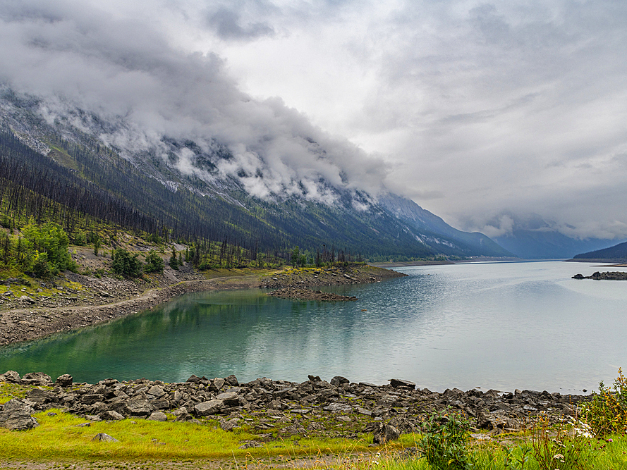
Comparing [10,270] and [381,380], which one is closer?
[381,380]

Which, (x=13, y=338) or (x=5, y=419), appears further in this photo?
(x=13, y=338)

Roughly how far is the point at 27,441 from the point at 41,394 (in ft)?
29.2

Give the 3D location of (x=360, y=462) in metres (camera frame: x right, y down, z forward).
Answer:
(1.09, 5.38, 8.13)

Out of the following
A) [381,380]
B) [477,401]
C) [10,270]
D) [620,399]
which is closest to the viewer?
[620,399]

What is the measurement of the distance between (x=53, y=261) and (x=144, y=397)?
57223 mm

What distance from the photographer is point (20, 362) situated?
109 ft

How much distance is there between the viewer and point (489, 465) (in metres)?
5.40

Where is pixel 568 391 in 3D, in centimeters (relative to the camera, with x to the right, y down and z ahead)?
(2000, 1232, 2730)

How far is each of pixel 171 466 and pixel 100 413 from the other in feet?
26.2

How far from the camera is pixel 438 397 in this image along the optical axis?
77.1 ft

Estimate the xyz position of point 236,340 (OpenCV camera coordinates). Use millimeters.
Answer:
(-10111, 13991, 45218)

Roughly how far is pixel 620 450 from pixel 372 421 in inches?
531

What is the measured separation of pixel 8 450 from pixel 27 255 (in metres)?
57.2

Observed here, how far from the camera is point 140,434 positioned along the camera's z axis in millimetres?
15435

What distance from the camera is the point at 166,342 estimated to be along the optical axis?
43727mm

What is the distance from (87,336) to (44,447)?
37895mm

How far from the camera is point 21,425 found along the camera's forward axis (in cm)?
1562

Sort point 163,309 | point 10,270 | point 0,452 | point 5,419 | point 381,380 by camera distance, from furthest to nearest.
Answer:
point 163,309, point 10,270, point 381,380, point 5,419, point 0,452

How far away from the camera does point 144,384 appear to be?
80.3ft

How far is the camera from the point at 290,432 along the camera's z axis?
16204mm

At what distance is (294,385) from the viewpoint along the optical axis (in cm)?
2613

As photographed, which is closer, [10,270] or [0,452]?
[0,452]
